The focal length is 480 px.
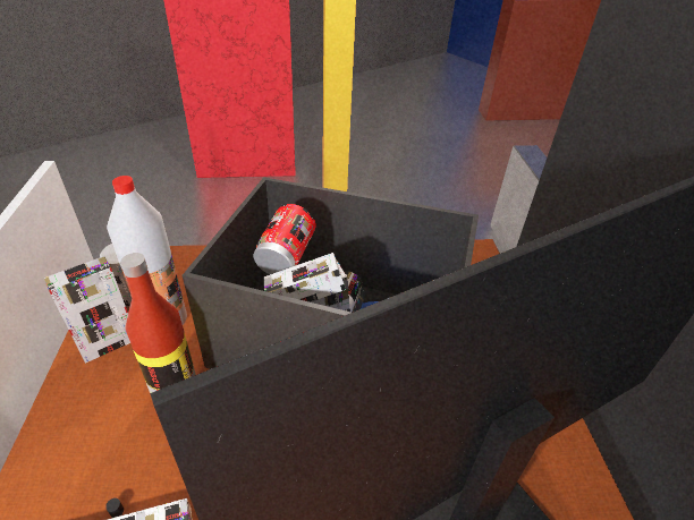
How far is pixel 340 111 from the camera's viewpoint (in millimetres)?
1984

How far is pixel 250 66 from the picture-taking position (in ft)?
7.598

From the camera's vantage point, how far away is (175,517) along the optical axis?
608mm

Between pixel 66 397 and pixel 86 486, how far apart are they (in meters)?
0.176

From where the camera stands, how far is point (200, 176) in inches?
105.09

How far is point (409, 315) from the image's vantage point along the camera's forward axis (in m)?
0.283

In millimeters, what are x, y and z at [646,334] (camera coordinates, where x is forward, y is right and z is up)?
(567, 335, -84)

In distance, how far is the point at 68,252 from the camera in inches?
39.22

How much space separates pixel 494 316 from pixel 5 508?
720 millimetres

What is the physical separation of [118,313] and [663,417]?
2.848ft

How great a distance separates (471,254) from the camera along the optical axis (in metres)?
0.759

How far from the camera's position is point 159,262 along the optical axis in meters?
0.792

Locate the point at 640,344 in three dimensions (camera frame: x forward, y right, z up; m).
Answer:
(0.579, 0.334, -0.098)

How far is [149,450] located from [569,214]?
2.812 ft

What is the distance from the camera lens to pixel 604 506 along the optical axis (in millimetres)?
692

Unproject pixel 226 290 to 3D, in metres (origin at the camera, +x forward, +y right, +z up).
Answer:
(0.687, -0.176, -0.044)

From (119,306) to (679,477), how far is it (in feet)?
2.909
